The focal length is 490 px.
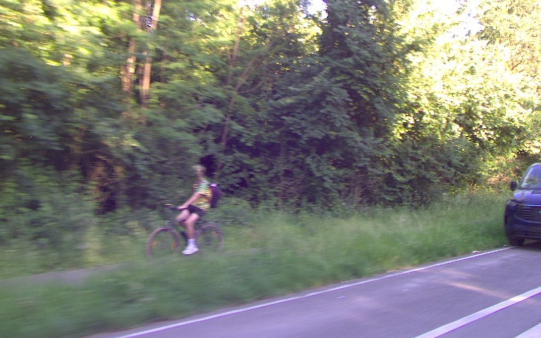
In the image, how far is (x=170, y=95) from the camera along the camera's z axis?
12.8 metres

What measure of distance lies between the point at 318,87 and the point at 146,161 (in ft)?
17.2

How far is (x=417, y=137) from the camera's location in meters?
21.0

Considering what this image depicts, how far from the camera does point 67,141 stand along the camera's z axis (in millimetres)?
12933

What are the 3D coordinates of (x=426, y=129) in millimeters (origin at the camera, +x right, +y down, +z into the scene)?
(5687, -1390, 18872)

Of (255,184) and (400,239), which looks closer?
(400,239)

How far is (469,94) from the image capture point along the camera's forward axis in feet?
70.3

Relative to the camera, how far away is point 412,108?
743 inches

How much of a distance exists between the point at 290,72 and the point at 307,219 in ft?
14.0

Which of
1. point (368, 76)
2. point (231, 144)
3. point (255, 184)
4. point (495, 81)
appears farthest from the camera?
point (495, 81)

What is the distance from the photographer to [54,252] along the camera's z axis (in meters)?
8.35

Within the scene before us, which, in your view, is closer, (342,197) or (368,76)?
(368,76)

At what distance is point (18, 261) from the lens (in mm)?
7777

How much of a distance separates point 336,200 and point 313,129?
9.62ft

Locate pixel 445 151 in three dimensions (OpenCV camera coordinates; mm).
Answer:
(7111, -685, 21067)

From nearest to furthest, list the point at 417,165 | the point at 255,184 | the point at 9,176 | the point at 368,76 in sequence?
the point at 9,176
the point at 368,76
the point at 255,184
the point at 417,165

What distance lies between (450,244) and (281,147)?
22.6 ft

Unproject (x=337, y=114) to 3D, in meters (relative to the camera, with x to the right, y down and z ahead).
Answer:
(1.90, -1.49, 14.41)

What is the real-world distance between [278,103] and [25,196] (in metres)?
8.00

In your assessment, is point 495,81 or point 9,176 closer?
point 9,176

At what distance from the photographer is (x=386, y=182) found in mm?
18564

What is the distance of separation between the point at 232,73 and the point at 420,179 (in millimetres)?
9021

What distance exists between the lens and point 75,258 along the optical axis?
27.6ft
